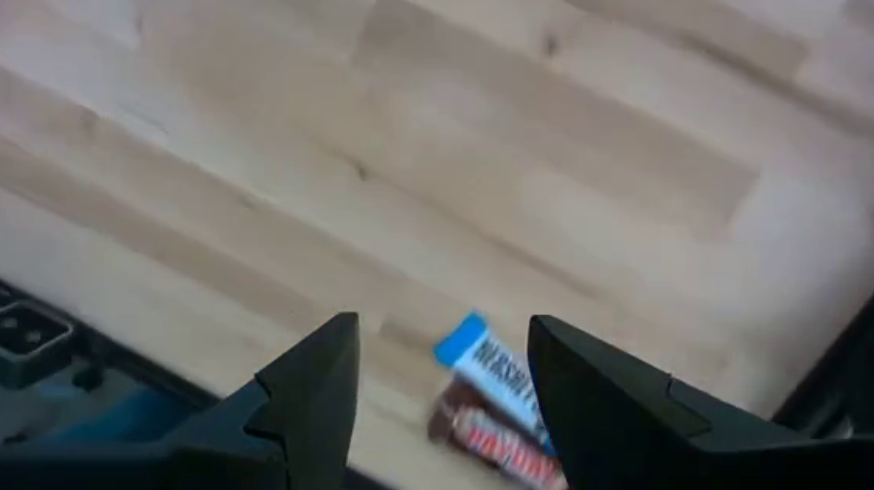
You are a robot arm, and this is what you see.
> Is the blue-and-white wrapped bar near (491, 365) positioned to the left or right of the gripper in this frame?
right
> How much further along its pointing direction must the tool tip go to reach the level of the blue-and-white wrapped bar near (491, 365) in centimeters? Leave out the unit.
15.9
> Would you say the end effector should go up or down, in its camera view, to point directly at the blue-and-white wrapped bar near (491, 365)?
down
